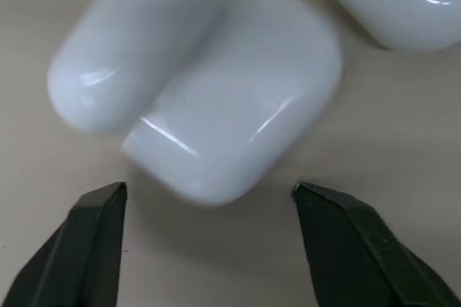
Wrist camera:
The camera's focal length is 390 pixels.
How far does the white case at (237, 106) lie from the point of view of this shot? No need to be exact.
76 millimetres
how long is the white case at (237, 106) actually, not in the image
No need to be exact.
46 millimetres
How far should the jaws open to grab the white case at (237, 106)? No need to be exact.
26 millimetres
